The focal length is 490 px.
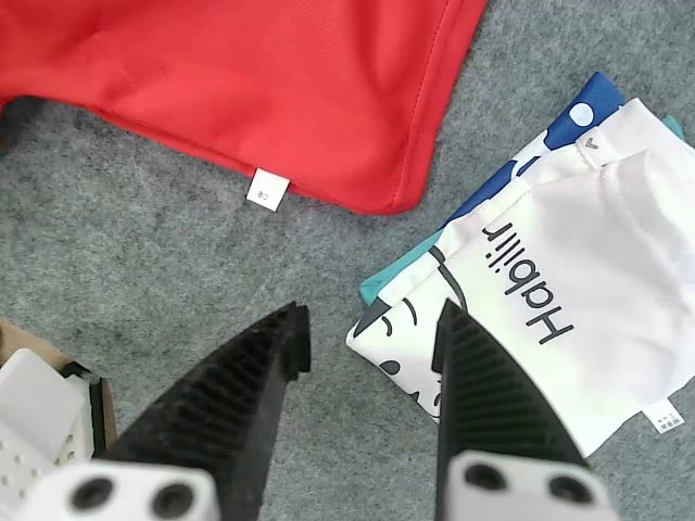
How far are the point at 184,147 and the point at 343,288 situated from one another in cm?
10.9

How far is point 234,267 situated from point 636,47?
0.234 m

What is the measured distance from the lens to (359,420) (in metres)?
0.304

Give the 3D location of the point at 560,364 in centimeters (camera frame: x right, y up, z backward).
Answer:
(11.2, -5.6, -25.3)

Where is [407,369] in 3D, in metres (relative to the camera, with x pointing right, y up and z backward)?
(0.033, -0.057, -0.244)

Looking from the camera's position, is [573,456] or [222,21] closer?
[573,456]

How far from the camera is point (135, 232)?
24.2 cm

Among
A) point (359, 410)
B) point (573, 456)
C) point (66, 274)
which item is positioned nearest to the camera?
point (573, 456)

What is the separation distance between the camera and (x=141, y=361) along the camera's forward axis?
26.4 cm

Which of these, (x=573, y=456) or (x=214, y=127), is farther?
(x=214, y=127)

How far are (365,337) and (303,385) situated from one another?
0.068 m

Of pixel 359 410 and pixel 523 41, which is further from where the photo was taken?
pixel 359 410

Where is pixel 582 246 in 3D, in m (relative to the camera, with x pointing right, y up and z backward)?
(0.107, 0.003, -0.219)

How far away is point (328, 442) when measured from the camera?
0.305 meters

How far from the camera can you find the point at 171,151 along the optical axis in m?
0.231

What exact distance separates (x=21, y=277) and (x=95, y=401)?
0.245 ft

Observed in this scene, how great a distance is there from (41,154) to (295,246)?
12.4cm

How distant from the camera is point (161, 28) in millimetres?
204

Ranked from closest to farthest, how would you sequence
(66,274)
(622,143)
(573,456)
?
1. (573,456)
2. (622,143)
3. (66,274)

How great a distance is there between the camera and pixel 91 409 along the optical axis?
264 mm

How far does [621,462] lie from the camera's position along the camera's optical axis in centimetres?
35.9

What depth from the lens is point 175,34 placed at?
0.205m

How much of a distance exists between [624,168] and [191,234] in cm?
19.3
